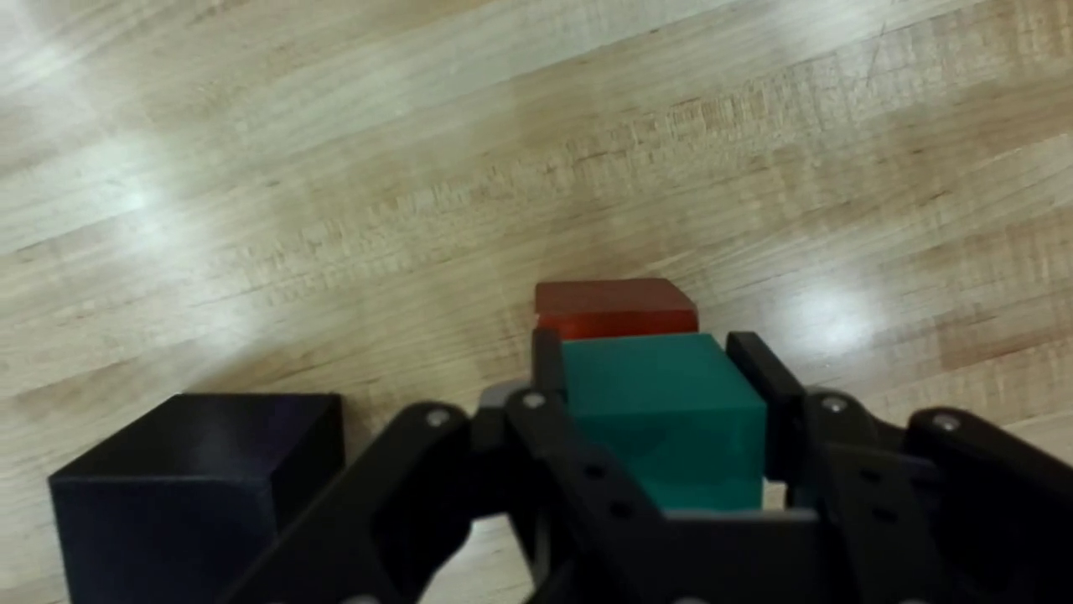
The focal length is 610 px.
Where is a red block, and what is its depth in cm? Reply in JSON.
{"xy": [631, 307], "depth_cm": 19.4}
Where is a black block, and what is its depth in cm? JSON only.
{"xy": [180, 496], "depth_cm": 18.1}
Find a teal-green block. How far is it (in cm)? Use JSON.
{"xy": [665, 403], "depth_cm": 13.8}
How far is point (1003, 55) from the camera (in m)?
0.215
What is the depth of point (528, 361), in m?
0.241
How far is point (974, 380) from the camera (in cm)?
24.0
